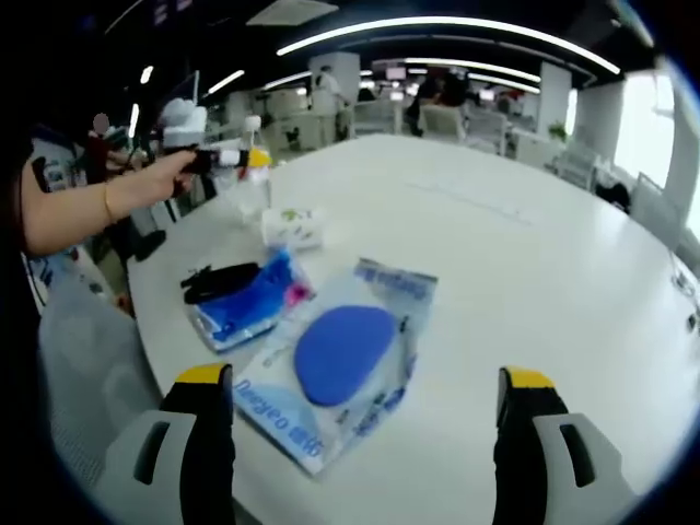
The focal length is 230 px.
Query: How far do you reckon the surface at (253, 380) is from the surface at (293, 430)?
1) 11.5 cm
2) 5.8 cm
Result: 2) 5.8 cm
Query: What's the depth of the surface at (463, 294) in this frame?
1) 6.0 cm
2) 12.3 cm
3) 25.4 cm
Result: 3) 25.4 cm
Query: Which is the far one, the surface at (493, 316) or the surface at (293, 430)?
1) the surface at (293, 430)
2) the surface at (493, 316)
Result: 2) the surface at (493, 316)
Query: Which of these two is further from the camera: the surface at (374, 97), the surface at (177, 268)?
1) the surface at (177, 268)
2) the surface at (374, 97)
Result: 2) the surface at (374, 97)
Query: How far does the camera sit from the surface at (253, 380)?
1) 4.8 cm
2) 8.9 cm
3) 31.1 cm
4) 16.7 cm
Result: 4) 16.7 cm
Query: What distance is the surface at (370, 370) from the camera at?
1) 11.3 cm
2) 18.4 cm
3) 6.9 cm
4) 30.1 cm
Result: 2) 18.4 cm
